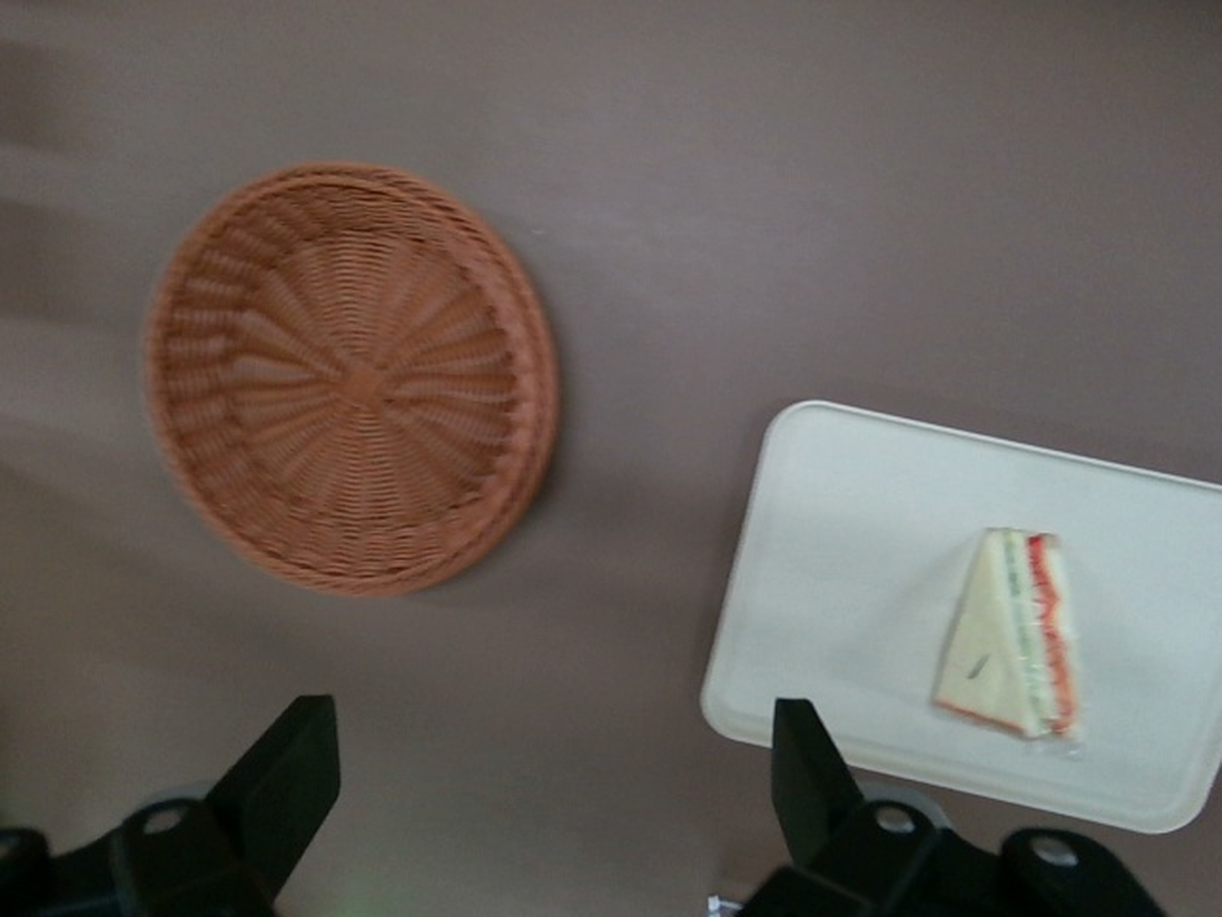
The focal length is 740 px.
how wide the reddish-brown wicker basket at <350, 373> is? 0.290 meters
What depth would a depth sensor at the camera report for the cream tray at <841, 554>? 0.543 meters
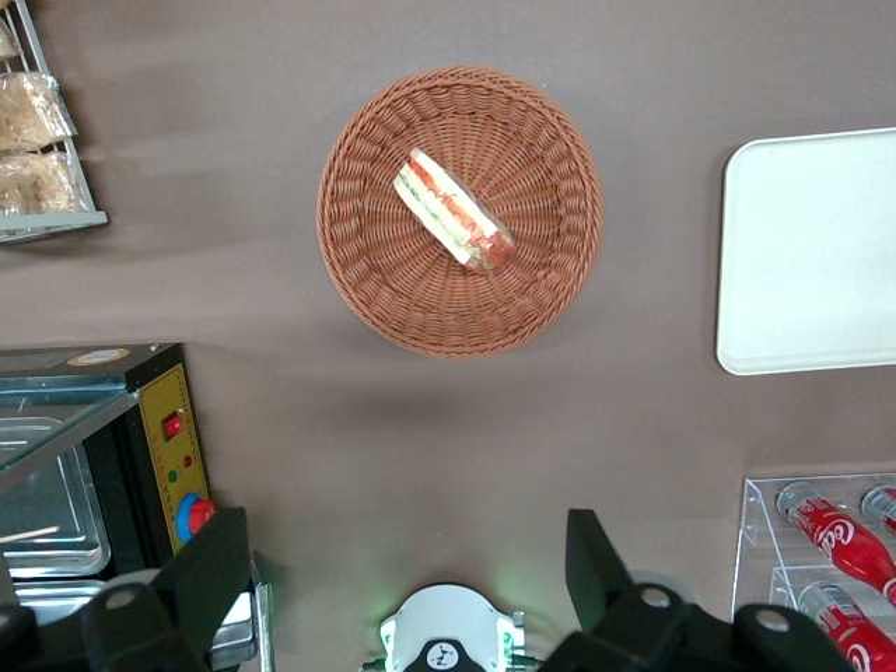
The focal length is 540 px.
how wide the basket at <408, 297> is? 0.292 meters
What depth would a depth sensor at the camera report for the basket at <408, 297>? 0.624 meters
